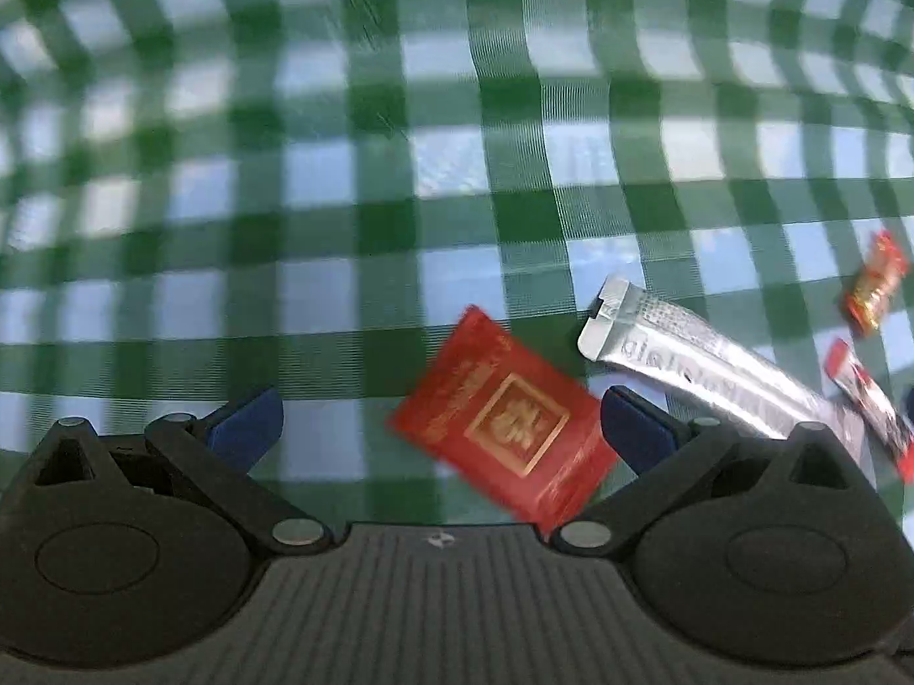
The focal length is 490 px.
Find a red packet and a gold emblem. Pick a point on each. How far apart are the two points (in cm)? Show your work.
Red packet: at (492, 408), depth: about 17.2 cm
Gold emblem: at (522, 420), depth: about 17.0 cm
Gap in the image plane: about 1.2 cm
Depth gap = 17.2 - 17.0 = 0.2 cm
Distance = sqrt(gap in the image plane^2 + depth gap^2) = sqrt(1.2^2 + 0.2^2) = 1.2 cm
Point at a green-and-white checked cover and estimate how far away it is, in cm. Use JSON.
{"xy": [265, 102], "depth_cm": 20.9}
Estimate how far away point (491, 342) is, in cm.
18.1
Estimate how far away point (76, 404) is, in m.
0.17
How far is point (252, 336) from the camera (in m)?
0.18
